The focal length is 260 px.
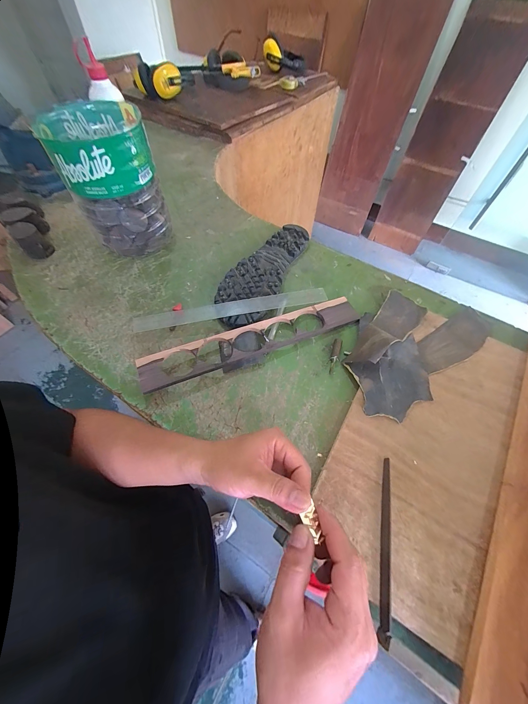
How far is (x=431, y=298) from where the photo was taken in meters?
0.476

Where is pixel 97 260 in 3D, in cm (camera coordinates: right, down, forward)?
(-30.9, -17.0, 49.3)

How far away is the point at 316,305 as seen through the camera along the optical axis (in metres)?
0.440

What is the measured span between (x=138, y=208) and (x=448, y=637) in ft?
2.086

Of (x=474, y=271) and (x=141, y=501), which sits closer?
(x=141, y=501)

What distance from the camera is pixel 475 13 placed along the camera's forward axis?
1.367 metres

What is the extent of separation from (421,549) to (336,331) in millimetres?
284

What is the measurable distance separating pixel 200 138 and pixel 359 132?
5.589 ft

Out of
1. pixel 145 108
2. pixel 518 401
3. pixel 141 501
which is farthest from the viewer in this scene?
pixel 145 108

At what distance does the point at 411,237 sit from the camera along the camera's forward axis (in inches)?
81.17

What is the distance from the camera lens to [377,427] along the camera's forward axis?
334 millimetres

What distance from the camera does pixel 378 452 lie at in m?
0.321

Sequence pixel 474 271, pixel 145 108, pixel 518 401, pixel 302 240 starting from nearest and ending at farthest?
pixel 518 401 < pixel 302 240 < pixel 145 108 < pixel 474 271

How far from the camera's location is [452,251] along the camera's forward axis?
2.086 metres

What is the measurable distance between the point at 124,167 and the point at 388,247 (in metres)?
2.272

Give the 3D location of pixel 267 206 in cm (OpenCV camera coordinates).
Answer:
(1.5, -63.9, 114.6)

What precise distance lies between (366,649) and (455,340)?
0.393 m

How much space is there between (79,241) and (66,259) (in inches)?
2.05

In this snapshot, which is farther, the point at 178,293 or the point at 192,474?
the point at 178,293

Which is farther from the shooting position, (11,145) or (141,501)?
(11,145)

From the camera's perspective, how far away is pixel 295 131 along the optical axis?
103.9cm

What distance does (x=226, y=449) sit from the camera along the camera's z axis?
25.4 cm

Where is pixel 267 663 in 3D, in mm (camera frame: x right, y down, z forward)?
(2, 196, 171)
